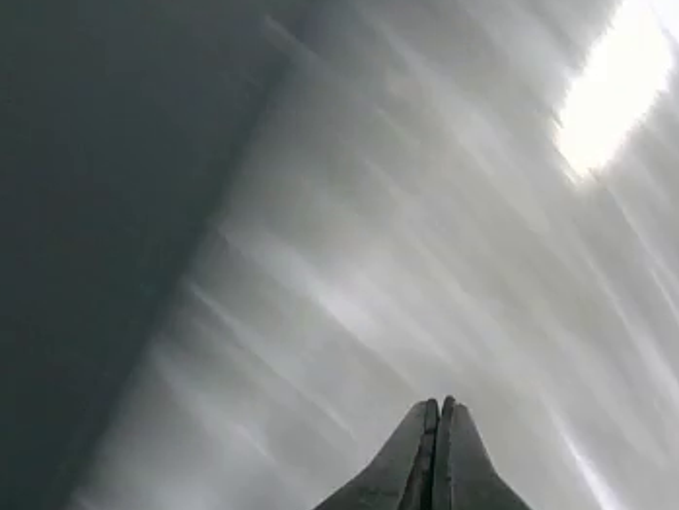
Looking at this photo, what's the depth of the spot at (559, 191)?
215 millimeters

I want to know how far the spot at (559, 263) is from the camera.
218 millimeters

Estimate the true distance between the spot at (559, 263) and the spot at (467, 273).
27 millimeters

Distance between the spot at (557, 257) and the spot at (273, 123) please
88 millimeters

